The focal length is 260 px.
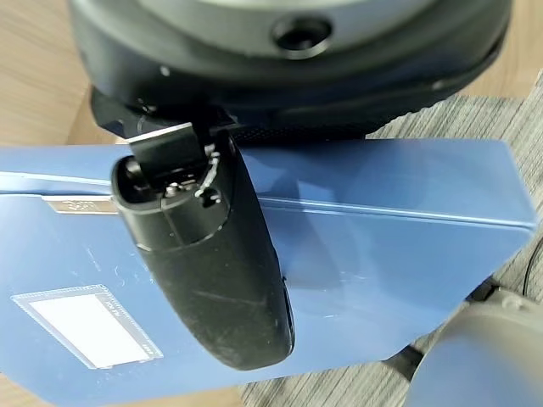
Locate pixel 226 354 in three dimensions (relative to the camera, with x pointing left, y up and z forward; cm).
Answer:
(1.5, -4.8, 8.8)

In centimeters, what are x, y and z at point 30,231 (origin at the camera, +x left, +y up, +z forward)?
(9.7, -0.8, 10.4)

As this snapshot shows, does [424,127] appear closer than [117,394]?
No

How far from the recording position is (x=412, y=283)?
0.133 m

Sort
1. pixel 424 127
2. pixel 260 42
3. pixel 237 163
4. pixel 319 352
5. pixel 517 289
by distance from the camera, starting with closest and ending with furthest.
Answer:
pixel 260 42 → pixel 237 163 → pixel 319 352 → pixel 517 289 → pixel 424 127

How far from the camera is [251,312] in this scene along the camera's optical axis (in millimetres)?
76

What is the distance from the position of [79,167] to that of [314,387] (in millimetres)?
787

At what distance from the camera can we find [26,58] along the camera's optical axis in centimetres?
49.4

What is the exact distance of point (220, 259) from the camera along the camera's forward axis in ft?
0.210

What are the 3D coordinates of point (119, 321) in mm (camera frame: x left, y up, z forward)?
(85, -61, 145)

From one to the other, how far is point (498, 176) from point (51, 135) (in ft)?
2.520

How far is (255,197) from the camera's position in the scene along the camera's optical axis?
74mm

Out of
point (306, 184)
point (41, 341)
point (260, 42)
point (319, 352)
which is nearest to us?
point (260, 42)

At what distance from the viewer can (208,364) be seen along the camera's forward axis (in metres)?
0.188

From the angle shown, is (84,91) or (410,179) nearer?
(410,179)

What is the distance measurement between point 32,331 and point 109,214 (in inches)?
4.25

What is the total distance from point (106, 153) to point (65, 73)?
0.641m

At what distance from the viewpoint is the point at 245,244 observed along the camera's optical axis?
6.6 cm

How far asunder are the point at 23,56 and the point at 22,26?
0.172 feet

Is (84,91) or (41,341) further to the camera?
(84,91)

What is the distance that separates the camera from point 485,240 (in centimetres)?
10.8

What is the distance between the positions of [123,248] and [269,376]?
16.4 cm

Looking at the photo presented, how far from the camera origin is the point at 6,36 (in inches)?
18.16
